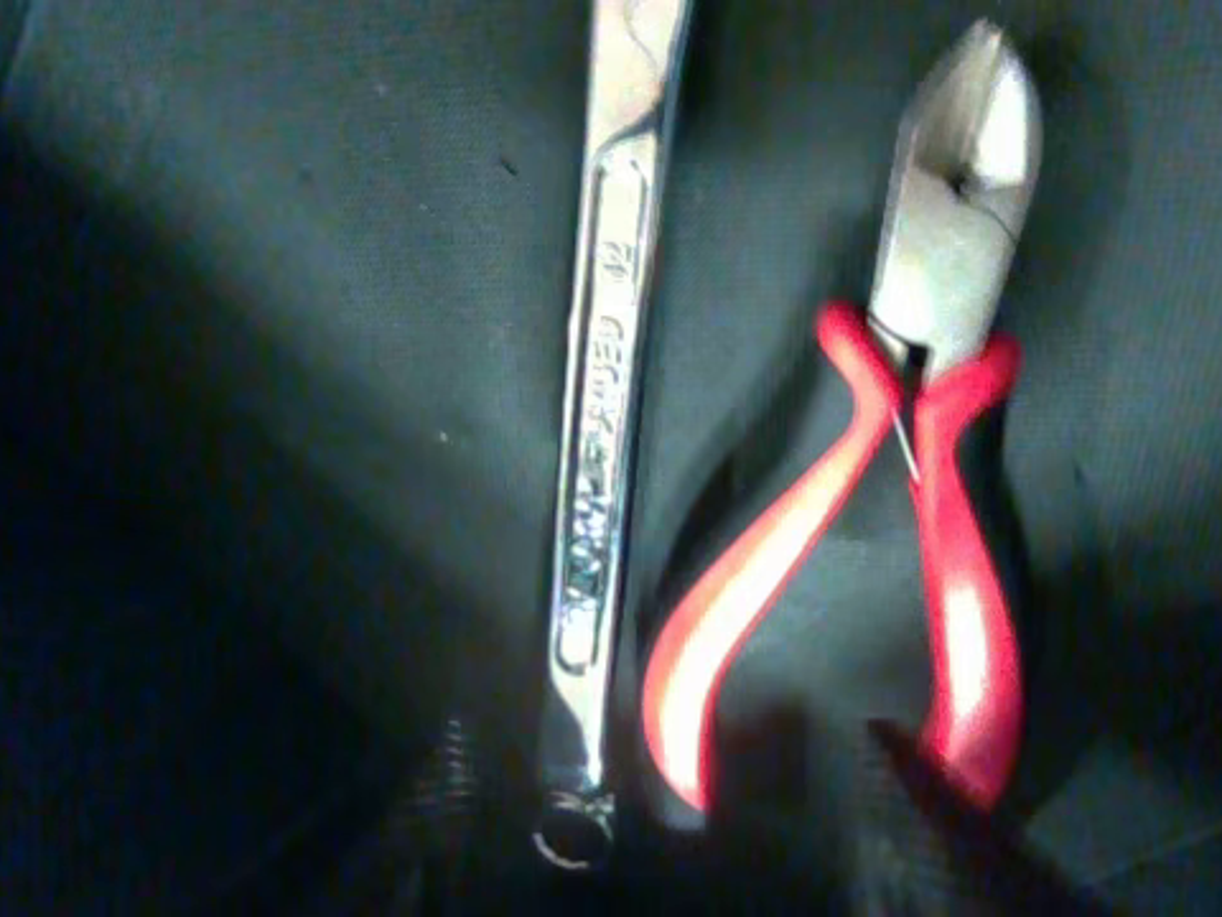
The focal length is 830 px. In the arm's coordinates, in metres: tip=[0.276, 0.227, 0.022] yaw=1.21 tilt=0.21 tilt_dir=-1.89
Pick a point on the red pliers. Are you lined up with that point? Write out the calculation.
Red pliers: at (966, 141)
Where the gripper would land: (689, 644)
Error right in the picture: about 0.027 m
Error up in the picture: about 0.066 m
Picture right, in the arm's axes = (cos(yaw), sin(yaw)) = (cos(1.21), sin(1.21)) = (0.353, 0.936)
Picture up, in the arm's axes = (-sin(yaw), cos(yaw)) = (-0.936, 0.353)
Move = error right * picture right + error up * picture up = 0.027 * (0.353, 0.936) + 0.066 * (-0.936, 0.353) = (-0.052, 0.049) m
Goal = tip + move = (0.276, 0.227) + (-0.052, 0.049) = (0.224, 0.276) m
Length of the move = sqrt((-0.052)^2 + 0.049^2) = 0.071 m
Lined up (within 0.02 m)? 0.071 >= 0.02, so no
